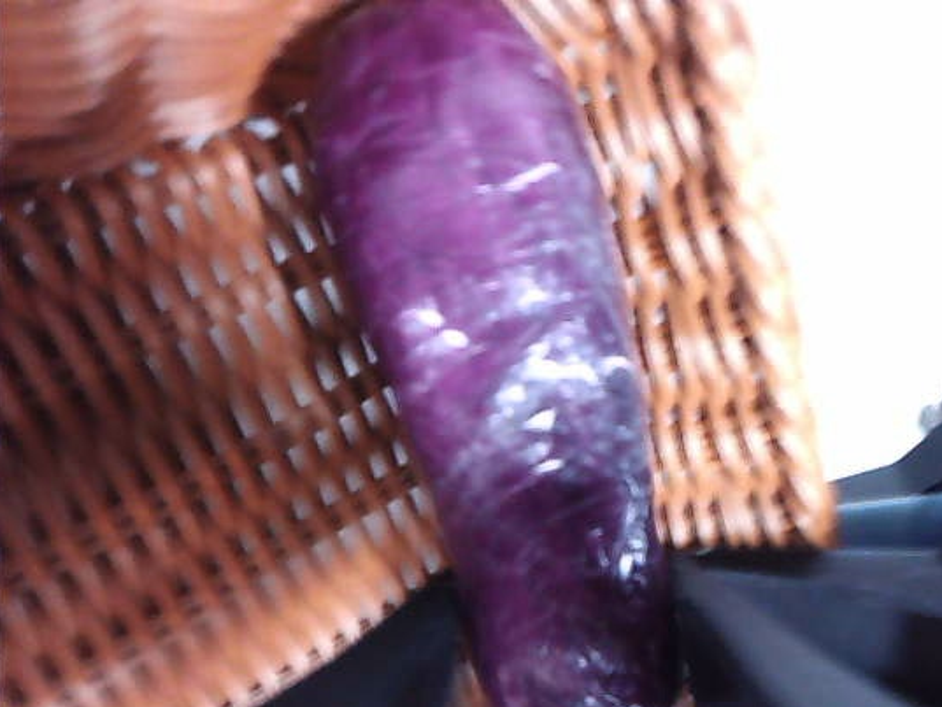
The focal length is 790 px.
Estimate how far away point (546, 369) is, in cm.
10.0
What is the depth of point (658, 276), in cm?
16.4
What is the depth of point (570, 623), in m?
0.106
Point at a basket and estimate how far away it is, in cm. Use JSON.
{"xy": [214, 507], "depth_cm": 14.4}
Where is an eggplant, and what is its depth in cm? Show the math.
Location: (463, 206)
Edges: (414, 456), (642, 387)
Apparent size = sqrt((642 - 414)^2 + (456 - 387)^2) = 238 px
Real size: about 3.2 cm
Distance from the camera = focal length * real size / apparent size = 790 * 3.2 / 238 = 10.6 cm
